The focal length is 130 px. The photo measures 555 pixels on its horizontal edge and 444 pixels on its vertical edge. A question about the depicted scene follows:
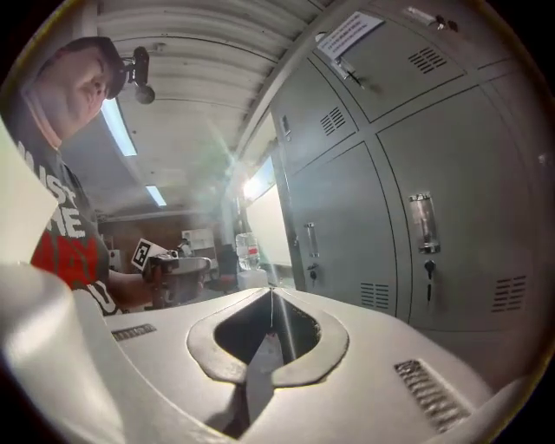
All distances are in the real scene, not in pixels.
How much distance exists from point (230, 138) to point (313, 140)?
2.118m

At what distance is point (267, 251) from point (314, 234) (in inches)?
78.97

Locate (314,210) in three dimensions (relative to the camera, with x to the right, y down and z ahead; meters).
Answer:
(0.117, -0.041, 0.387)

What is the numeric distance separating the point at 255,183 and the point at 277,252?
4.585 ft

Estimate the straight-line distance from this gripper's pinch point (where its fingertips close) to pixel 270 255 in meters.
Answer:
2.173

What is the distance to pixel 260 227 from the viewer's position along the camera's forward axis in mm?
2455

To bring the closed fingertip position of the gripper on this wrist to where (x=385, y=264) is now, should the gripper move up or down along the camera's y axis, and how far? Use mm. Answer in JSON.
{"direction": "down", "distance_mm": 32}

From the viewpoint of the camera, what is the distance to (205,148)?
1957 millimetres

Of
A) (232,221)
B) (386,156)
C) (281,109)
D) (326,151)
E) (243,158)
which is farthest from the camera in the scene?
(232,221)

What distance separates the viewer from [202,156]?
2.125 m

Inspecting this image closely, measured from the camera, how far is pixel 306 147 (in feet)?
1.264

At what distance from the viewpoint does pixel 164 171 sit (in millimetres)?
2117

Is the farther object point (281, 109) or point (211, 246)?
point (211, 246)

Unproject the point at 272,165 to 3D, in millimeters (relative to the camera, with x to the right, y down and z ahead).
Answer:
(-43, -828, 1761)

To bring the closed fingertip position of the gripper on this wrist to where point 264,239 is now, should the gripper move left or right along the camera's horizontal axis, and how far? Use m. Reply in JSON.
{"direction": "left", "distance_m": 0.208}

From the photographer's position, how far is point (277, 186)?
171.0cm

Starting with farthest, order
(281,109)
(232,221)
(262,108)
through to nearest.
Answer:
(232,221) → (262,108) → (281,109)

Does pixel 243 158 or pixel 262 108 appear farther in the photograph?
pixel 243 158

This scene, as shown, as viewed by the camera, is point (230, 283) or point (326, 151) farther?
point (230, 283)

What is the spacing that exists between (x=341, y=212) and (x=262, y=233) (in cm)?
216.2

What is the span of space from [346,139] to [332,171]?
90 millimetres

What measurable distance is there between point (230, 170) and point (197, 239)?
8.862 ft

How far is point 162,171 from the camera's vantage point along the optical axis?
209.6 cm

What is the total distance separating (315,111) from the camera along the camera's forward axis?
0.328 meters

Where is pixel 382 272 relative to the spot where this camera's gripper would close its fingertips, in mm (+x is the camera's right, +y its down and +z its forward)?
(236, 52, 118)

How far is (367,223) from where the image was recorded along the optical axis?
25.5 cm

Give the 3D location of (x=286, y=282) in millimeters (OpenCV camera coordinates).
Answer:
(168, 907, 1923)
